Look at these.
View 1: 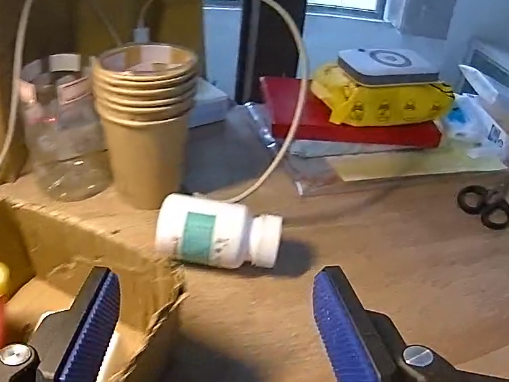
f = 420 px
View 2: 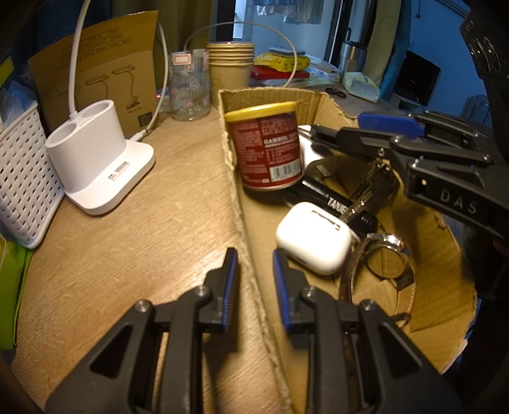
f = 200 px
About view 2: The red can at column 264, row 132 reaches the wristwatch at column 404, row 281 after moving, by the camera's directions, 10.6 centimeters right, 10.6 centimeters down and 1.8 centimeters back.
